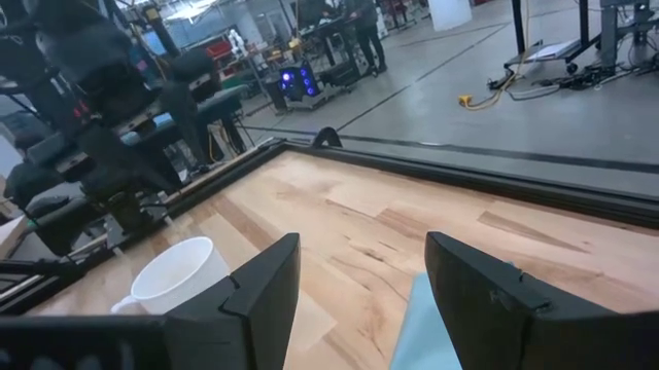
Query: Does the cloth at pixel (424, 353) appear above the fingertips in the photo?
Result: no
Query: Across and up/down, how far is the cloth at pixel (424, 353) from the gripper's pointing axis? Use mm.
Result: right 58 millimetres; down 142 millimetres
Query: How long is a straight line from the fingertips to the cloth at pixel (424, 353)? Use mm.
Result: 177 millimetres
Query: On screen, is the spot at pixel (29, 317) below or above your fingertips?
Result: below
